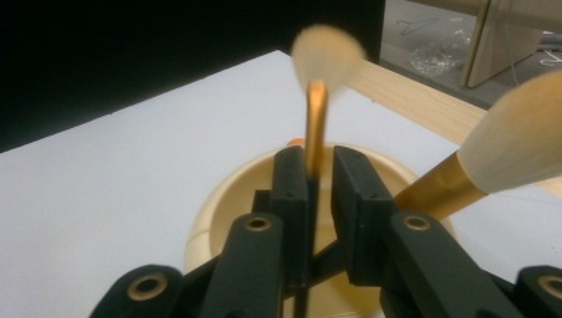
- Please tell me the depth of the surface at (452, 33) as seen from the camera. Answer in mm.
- Around 2075 mm.
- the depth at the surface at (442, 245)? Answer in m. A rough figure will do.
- I'd estimate 0.06 m.
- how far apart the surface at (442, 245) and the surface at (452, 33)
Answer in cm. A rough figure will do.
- 245 cm or so.
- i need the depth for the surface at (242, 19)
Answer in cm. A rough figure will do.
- 48 cm, roughly.
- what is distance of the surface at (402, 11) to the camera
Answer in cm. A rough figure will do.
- Around 252 cm.
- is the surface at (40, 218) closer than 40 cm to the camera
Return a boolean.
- true
